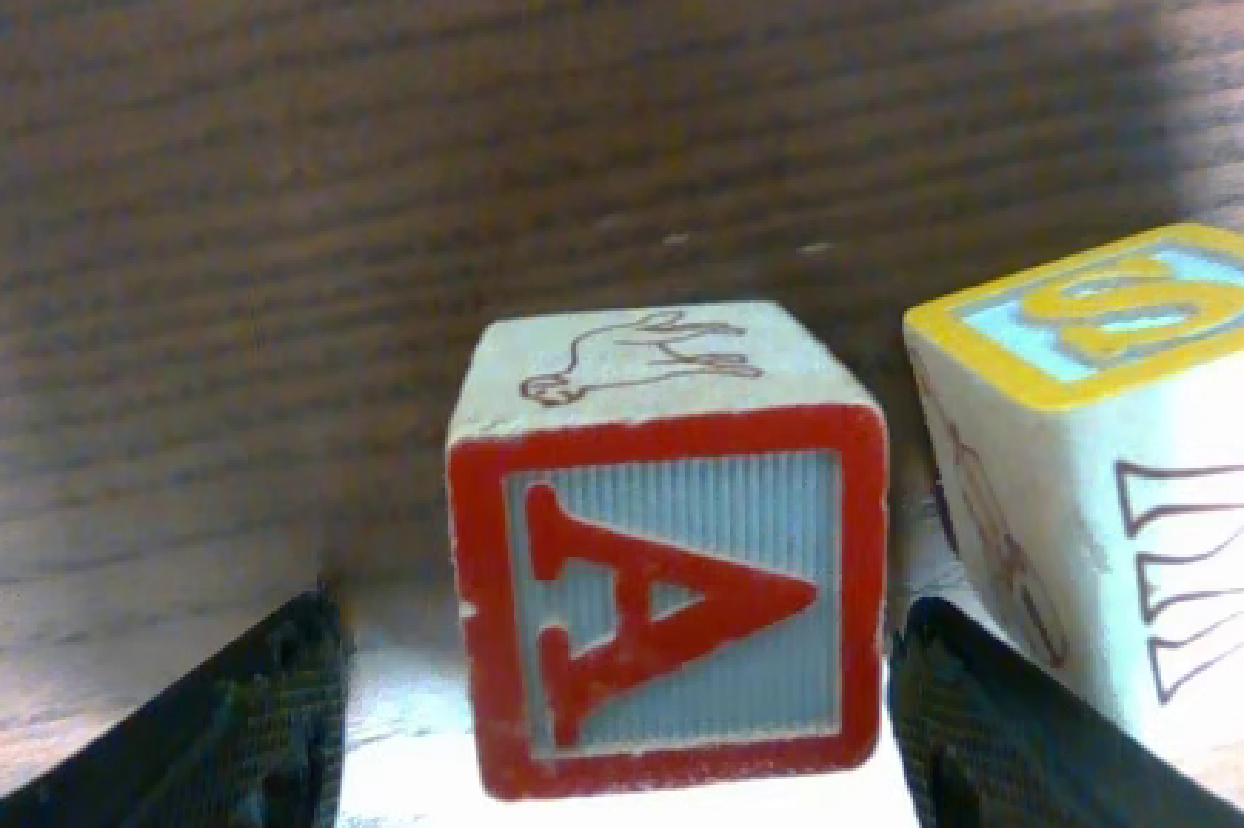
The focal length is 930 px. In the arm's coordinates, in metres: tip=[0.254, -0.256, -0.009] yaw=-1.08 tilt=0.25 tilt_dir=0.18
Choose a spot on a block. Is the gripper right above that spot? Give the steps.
Block: pixel (666, 432)
Going straight down, the gripper lands at: (611, 645)
Error right in the picture ≈ 0.002 m
Error up in the picture ≈ 0.033 m
Picture right, in the arm's axes = (cos(yaw), sin(yaw)) = (cos(-1.08), sin(-1.08)) = (0.471, -0.882)
Picture up, in the arm's axes = (-sin(yaw), cos(yaw)) = (0.882, 0.471)
Move = error right · picture right + error up · picture up = 0.002 · (0.471, -0.882) + 0.033 · (0.882, 0.471) = (0.030, 0.014) m
New position = tip + move = (0.254, -0.256) + (0.030, 0.014) = (0.284, -0.242) m
Length of the move = √(0.030² + 0.014²) = 0.033 m
Lined up (within 0.02 m)? 0.033 ≥ 0.02, so no
